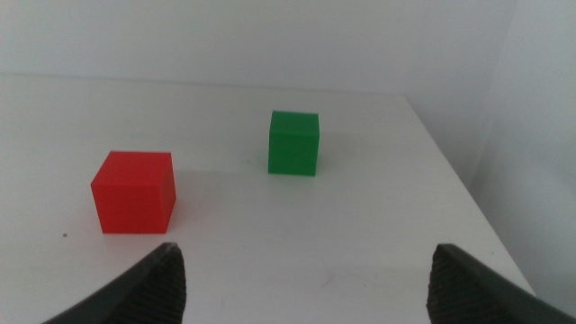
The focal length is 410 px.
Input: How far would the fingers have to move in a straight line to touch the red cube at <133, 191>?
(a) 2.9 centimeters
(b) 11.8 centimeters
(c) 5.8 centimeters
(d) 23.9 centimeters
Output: d
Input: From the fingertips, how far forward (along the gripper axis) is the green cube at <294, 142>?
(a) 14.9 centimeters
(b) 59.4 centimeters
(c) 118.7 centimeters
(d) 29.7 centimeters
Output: d
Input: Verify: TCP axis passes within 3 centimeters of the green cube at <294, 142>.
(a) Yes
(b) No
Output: b
